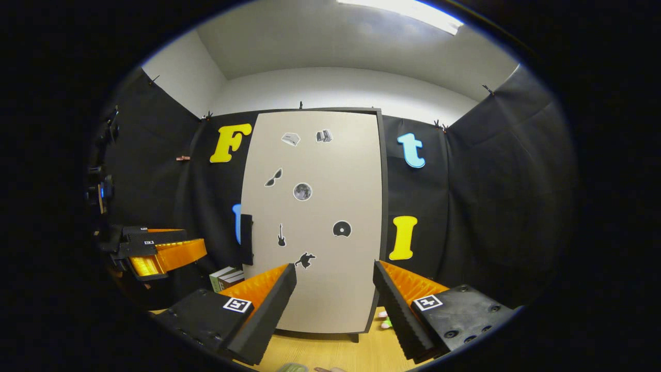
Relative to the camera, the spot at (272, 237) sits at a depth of 40.8 centimeters.
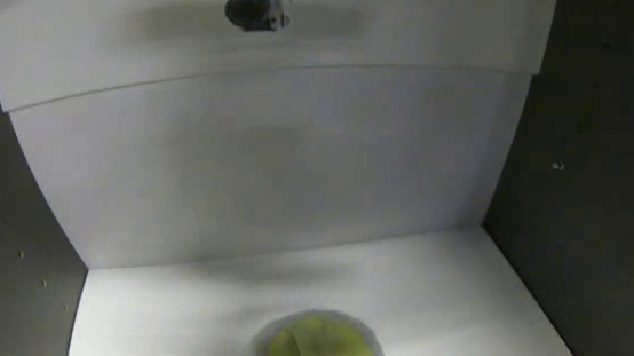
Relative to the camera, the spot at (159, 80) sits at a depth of 19.1 centimeters.
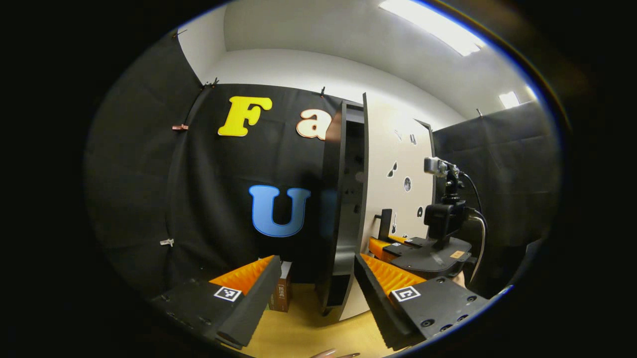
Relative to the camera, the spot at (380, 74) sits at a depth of 140.6 centimeters.
